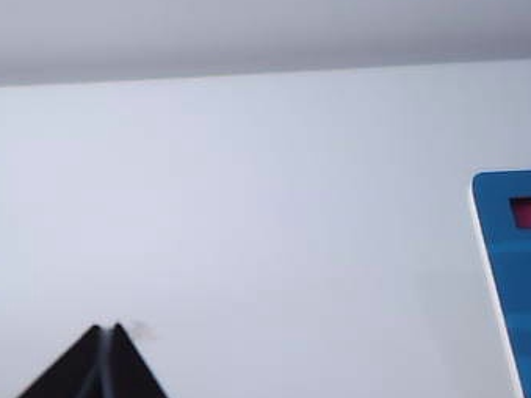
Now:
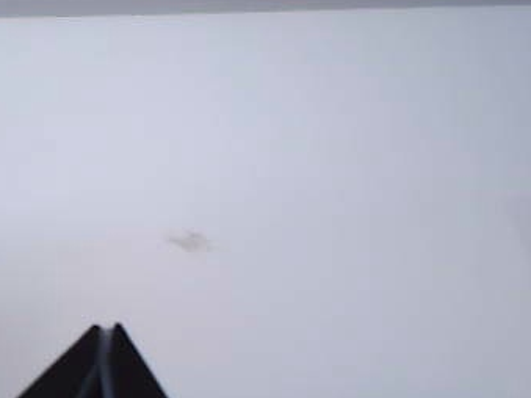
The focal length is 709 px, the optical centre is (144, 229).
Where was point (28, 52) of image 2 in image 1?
out of view
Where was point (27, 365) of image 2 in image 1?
out of view
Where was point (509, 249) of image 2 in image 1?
[403, 315]
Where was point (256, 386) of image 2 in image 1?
out of view
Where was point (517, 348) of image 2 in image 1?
out of view
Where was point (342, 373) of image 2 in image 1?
out of view
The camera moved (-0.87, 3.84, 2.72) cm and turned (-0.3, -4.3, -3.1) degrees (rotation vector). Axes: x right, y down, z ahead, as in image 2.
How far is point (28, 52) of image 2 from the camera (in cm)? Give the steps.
In image 1: out of view, so can't triangulate
Depth ≈ 49.0 cm
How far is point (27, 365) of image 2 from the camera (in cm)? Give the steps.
In image 1: out of view, so can't triangulate
Depth ≈ 27.6 cm
